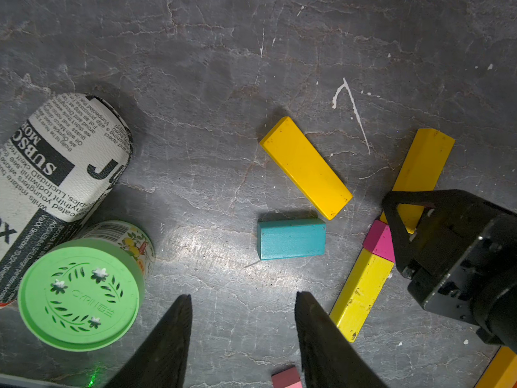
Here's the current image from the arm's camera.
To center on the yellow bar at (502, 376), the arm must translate right.
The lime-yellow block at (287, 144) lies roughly 12.2 centimetres from the fingertips.
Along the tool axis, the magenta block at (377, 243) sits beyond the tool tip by 10.0 centimetres.
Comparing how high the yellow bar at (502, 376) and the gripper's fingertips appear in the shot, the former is lower.
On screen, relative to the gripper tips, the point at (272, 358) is lower.
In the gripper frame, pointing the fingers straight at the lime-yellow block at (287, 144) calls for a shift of 3.5 centimetres right and 3.6 centimetres up.
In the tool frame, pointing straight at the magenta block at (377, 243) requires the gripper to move down.
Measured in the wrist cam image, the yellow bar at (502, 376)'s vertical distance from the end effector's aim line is 23.8 centimetres down.
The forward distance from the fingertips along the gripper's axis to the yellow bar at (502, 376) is 8.0 centimetres.
